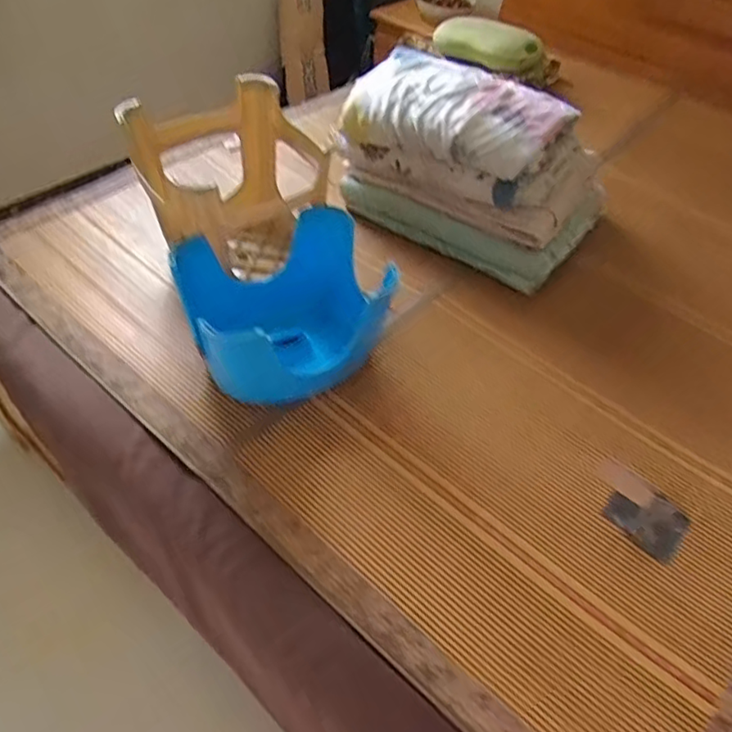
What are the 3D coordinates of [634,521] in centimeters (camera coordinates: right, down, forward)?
(39.4, 22.9, 88.7)

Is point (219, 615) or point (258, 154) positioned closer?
point (219, 615)

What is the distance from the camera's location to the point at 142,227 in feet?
4.109

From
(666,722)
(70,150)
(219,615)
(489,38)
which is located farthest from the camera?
(70,150)

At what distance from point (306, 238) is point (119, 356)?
1.211ft

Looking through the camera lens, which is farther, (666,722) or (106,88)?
(106,88)

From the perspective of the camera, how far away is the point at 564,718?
0.716 metres

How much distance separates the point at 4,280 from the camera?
1.106 metres

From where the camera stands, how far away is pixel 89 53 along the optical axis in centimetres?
202.3

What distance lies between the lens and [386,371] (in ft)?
3.417

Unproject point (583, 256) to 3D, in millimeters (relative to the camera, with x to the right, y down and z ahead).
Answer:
(458, -231, 1276)

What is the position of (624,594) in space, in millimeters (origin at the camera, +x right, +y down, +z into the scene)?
(348, 308, 814)

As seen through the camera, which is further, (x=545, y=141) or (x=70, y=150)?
(x=70, y=150)

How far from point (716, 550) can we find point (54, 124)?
7.052ft

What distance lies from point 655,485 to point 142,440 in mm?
775

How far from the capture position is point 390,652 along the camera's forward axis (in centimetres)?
73.3

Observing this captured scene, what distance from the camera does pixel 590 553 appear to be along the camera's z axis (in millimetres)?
849

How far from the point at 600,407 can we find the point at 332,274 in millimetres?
506

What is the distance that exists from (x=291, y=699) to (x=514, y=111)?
1.009 meters

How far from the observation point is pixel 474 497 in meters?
0.886

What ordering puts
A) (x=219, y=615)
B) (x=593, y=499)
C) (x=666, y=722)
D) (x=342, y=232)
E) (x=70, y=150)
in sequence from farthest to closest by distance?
1. (x=70, y=150)
2. (x=342, y=232)
3. (x=593, y=499)
4. (x=219, y=615)
5. (x=666, y=722)

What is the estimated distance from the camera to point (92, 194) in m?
1.312

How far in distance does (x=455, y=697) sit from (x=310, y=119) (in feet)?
4.696
